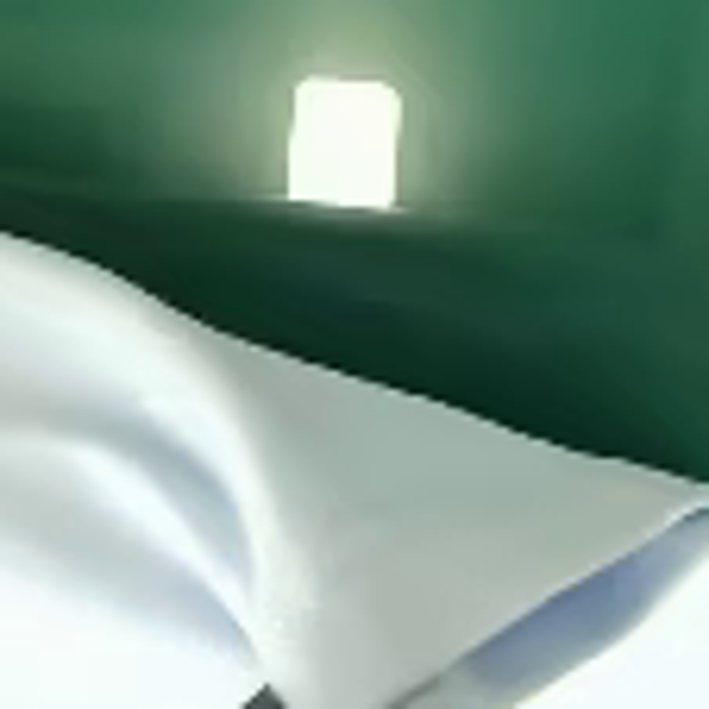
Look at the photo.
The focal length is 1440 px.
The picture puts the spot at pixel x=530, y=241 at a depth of 265 millimetres.
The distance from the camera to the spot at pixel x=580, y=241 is 263 millimetres.
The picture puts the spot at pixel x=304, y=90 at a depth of 270 millimetres.
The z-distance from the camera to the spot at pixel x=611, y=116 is 259 millimetres.
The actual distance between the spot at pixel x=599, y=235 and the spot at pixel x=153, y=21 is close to 92 millimetres.
